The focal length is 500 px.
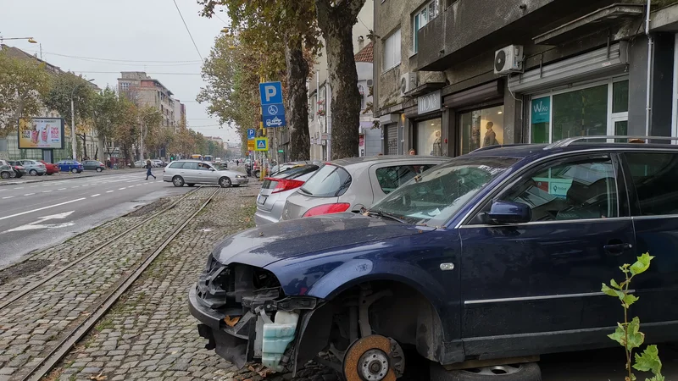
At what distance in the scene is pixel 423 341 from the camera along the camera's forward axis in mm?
3260

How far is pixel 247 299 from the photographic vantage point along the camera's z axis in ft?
10.2

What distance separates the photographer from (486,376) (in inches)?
127

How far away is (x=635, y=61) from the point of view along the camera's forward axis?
24.3 ft

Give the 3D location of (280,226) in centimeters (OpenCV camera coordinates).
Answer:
(-46, 29, 394)

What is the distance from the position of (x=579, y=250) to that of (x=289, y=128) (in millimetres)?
17377

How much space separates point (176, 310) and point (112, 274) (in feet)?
6.91

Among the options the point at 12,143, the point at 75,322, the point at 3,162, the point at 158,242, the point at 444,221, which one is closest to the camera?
the point at 444,221

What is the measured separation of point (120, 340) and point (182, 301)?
1.20 m

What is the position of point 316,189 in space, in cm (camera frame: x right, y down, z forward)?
(-30, -2, 652)

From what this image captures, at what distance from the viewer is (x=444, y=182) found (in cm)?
395

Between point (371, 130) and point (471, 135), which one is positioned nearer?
point (471, 135)

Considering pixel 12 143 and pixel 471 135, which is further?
pixel 12 143

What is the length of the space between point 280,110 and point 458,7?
8.45 meters

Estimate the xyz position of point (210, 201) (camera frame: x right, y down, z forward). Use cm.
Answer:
(-477, 43, 1844)

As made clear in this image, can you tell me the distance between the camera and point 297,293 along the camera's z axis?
2.91 meters

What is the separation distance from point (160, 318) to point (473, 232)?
352 centimetres

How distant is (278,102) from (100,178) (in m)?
28.5

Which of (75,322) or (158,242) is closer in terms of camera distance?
(75,322)

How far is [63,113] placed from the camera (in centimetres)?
5512

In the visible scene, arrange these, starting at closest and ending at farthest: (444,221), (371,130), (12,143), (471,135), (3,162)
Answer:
(444,221) → (471,135) → (371,130) → (3,162) → (12,143)

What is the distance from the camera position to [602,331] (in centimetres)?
335

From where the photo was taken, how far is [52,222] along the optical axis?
12742 millimetres
